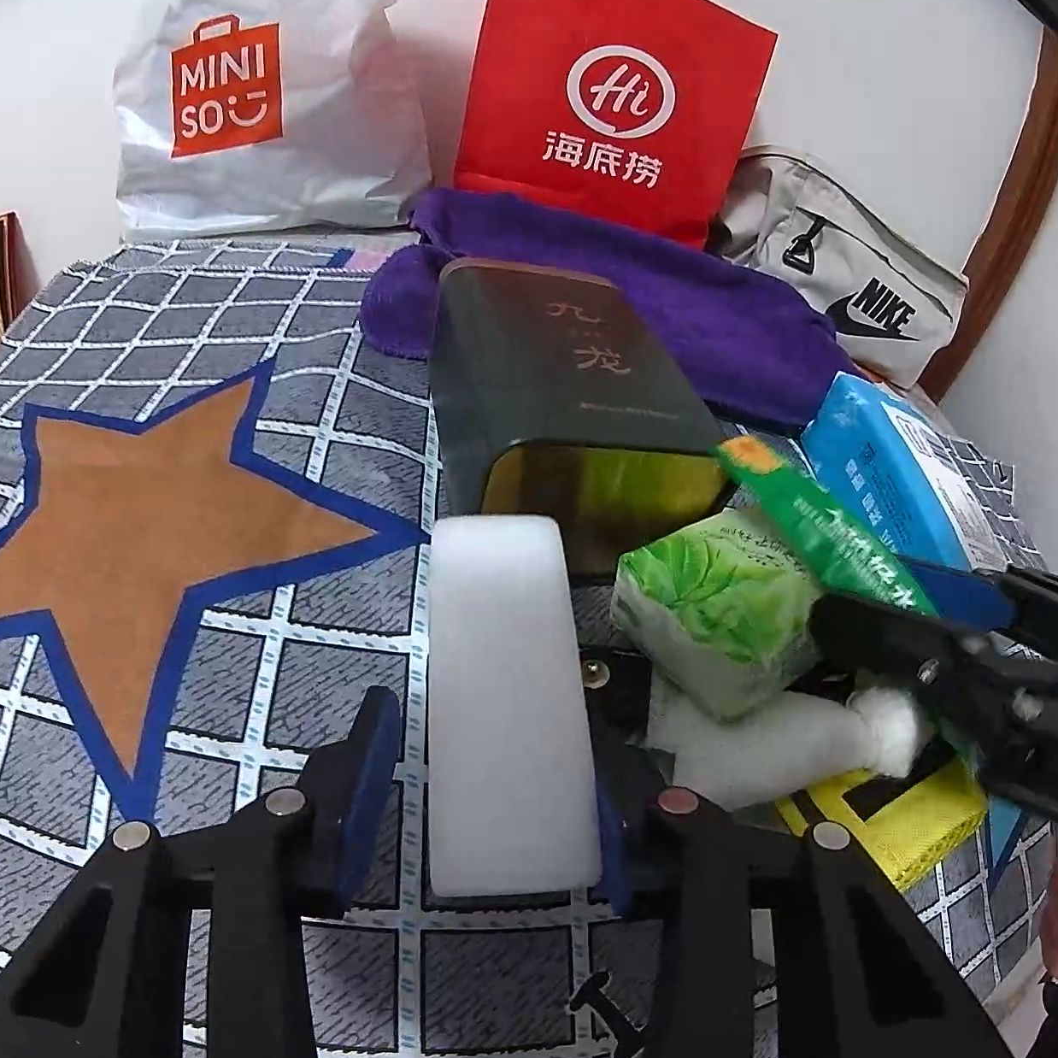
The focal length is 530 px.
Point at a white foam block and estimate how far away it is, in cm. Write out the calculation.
Location: (506, 702)
Edge pixels: (427, 708), (584, 703)
Apparent span = √((584 - 427)² + (708 - 703)²) = 157 px
Actual span ≈ 2.8 cm
Distance from the camera = focal length · actual span / apparent span = 530 · 2.8 / 157 = 9.5 cm
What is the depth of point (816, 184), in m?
0.31
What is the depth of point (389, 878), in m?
0.11
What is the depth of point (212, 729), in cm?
12.4
